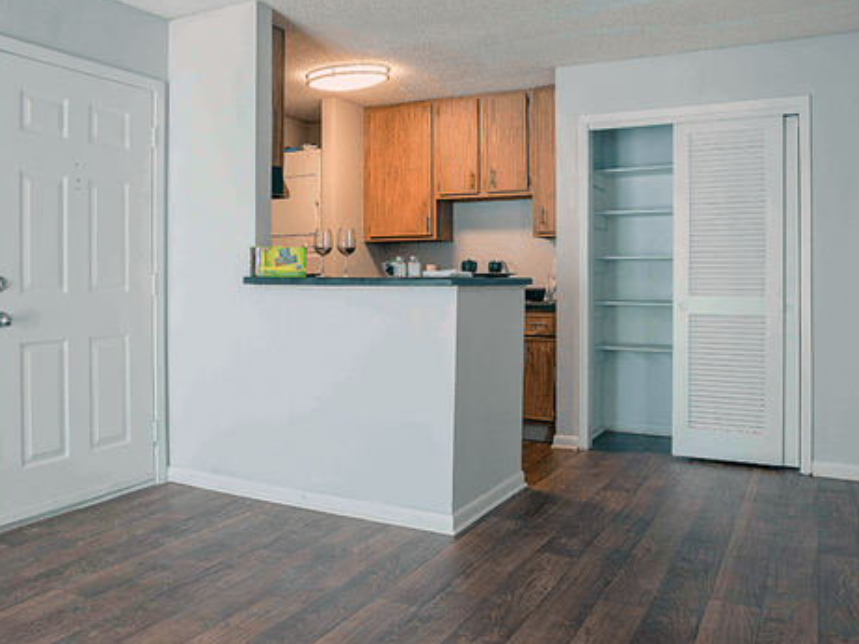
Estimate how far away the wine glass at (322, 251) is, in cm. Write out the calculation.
Opposite edges: (323, 229), (323, 277)
Real size ≈ 23.9 cm
Size in the image = 277 - 229 = 48 px
Focal length ≈ 760 px
Distance = focal length · real size / size in the image = 760 · 23.9 / 48 = 378.4 cm
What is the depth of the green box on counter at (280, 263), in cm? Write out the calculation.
Opposite edges: (255, 261), (307, 262)
Real size ≈ 25.6 cm
Size in the image = √((307 - 255)² + (262 - 261)²) = 52 px
Distance = focal length · real size / size in the image = 760 · 25.6 / 52 = 374.2 cm
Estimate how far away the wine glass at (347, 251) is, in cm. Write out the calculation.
Opposite edges: (346, 227), (346, 276)
Real size ≈ 24.0 cm
Size in the image = 276 - 227 = 49 px
Distance = focal length · real size / size in the image = 760 · 24.0 / 49 = 372.2 cm
